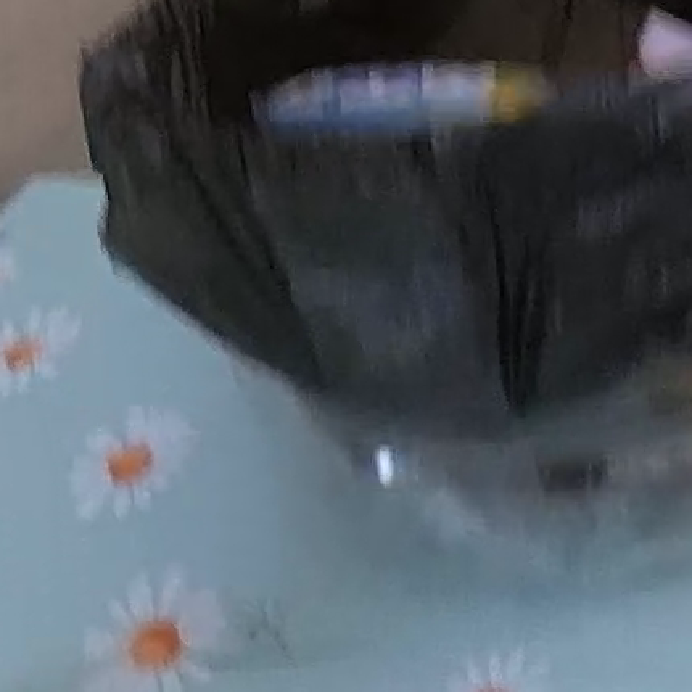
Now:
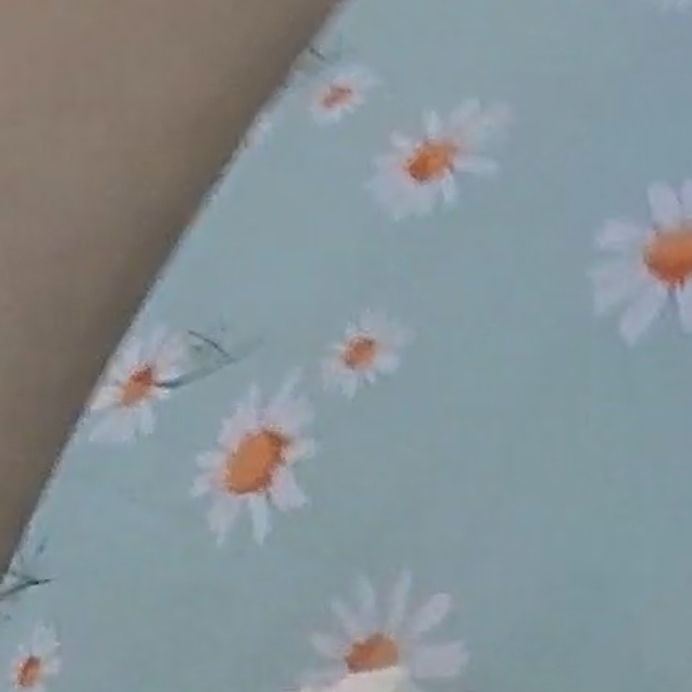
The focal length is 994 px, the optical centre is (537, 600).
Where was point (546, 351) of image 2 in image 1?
[35, 515]
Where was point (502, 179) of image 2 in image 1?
[55, 381]
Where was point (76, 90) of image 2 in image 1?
out of view
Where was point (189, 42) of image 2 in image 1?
out of view
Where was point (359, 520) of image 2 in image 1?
out of view
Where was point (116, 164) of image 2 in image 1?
out of view
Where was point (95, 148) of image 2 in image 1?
out of view
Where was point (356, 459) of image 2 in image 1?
out of view
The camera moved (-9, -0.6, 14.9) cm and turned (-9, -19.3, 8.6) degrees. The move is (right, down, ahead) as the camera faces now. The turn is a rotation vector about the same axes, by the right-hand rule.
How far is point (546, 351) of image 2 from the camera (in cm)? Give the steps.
In image 1: (35, 515)
Lens distortion: too large to triangulate
Depth by eye ≈ 28.8 cm
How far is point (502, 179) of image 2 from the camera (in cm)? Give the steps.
In image 1: (55, 381)
Lens distortion: too large to triangulate
Depth by eye ≈ 33.0 cm
